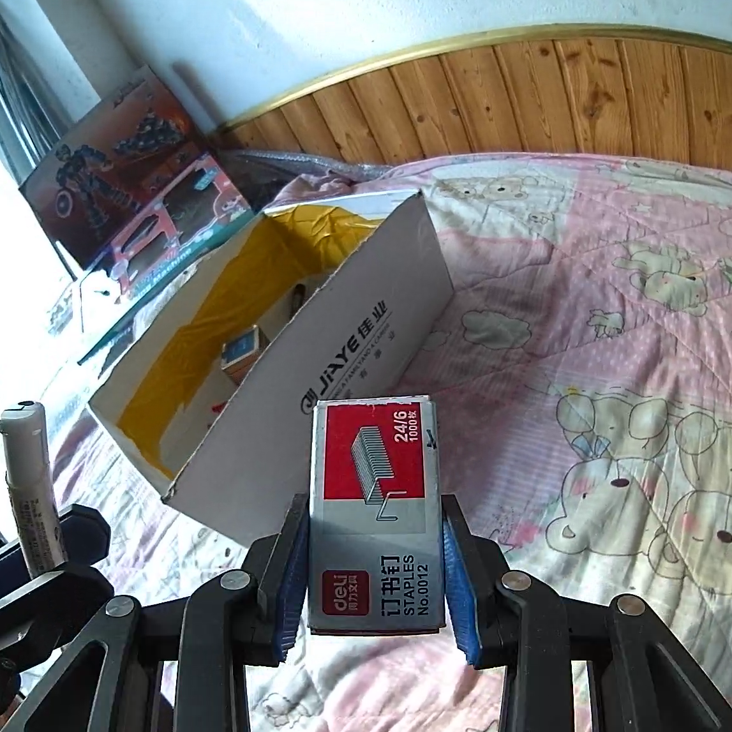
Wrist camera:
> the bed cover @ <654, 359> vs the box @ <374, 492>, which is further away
I'd go with the bed cover.
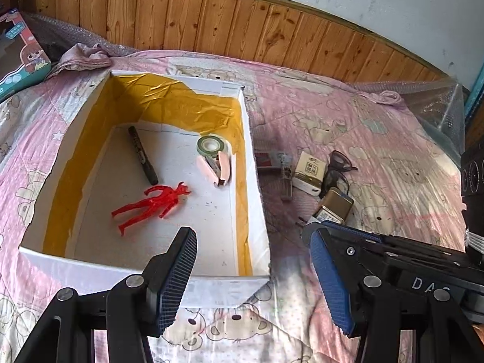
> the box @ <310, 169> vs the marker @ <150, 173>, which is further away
I'd go with the box.
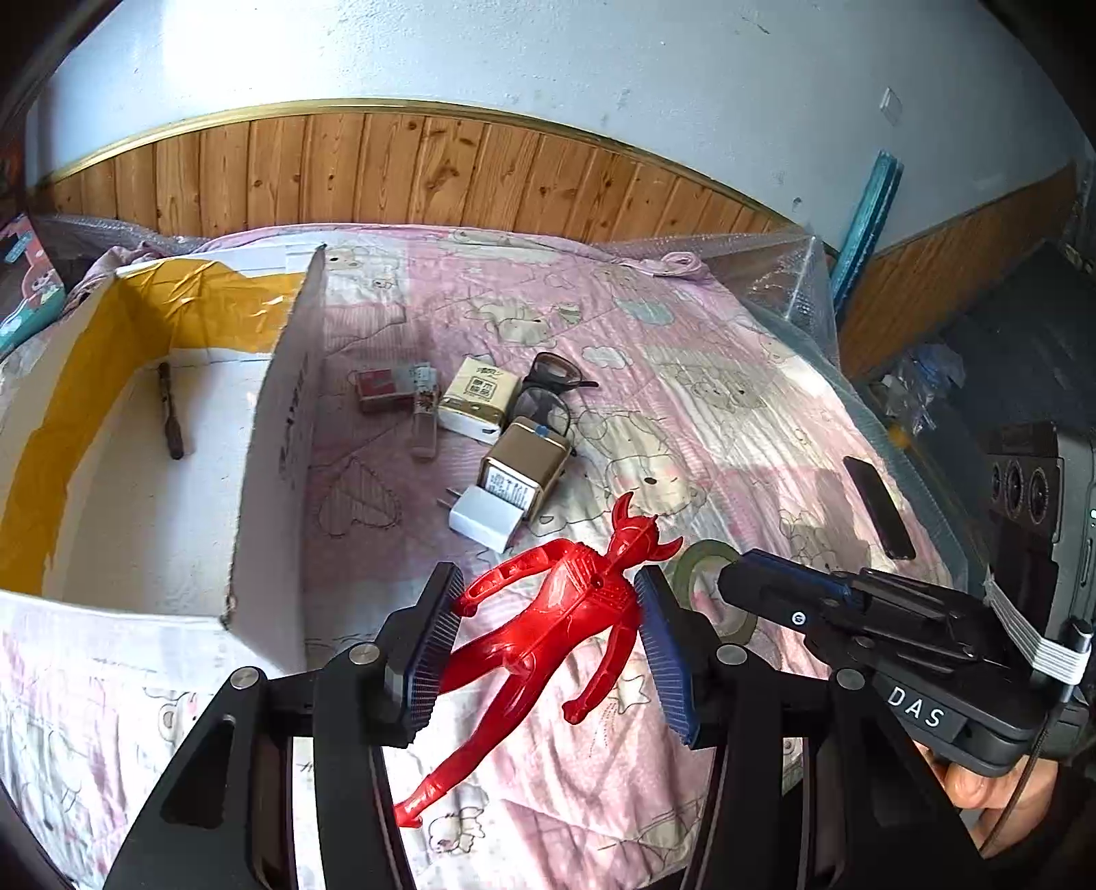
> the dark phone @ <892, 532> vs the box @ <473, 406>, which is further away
I'd go with the dark phone.
